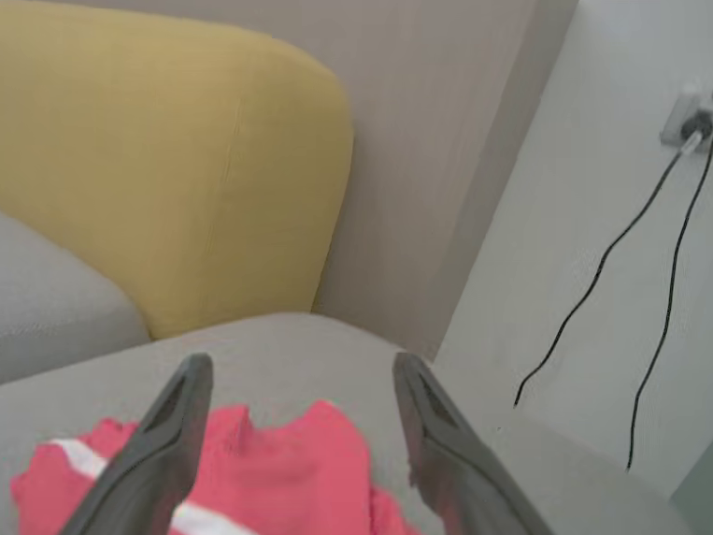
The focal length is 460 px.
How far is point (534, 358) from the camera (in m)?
0.818
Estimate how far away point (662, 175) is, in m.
0.649
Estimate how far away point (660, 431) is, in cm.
73.3
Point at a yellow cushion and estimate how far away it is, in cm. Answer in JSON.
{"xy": [146, 131], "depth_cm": 55.8}
